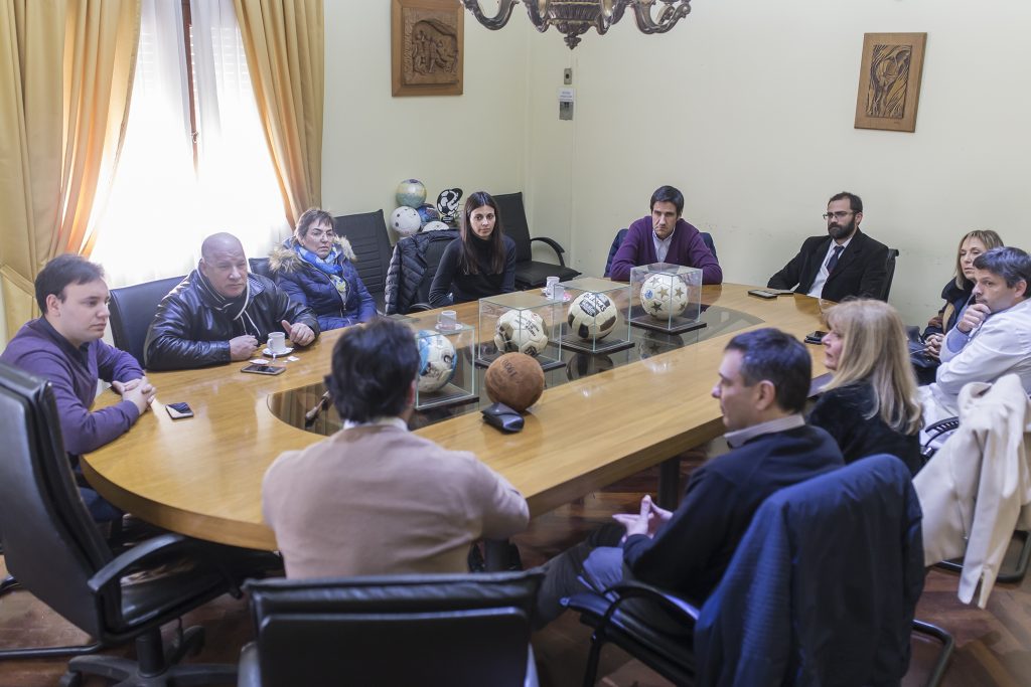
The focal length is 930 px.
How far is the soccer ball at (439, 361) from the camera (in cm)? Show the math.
Opposite edges: (431, 330), (432, 392)
Actual size ≈ 20.1 cm
Size in pixels = √((432 − 431)² + (392 − 330)²) = 62 px
Depth = focal length × actual size / size in pixels = 930 × 20.1 / 62 = 301.5 cm
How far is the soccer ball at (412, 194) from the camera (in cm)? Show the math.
Opposite edges: (395, 194), (426, 194)
Actual size ≈ 21.7 cm
Size in pixels = 426 − 395 = 31 px
Depth = focal length × actual size / size in pixels = 930 × 21.7 / 31 = 651.0 cm
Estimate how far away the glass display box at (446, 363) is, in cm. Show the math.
Opposite edges: (453, 314), (453, 407)
Actual size ≈ 30.8 cm
Size in pixels = 407 − 314 = 93 px
Depth = focal length × actual size / size in pixels = 930 × 30.8 / 93 = 308.0 cm
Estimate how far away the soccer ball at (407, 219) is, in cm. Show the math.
Opposite edges: (390, 221), (421, 221)
Actual size ≈ 21.3 cm
Size in pixels = 421 − 390 = 31 px
Depth = focal length × actual size / size in pixels = 930 × 21.3 / 31 = 639.0 cm
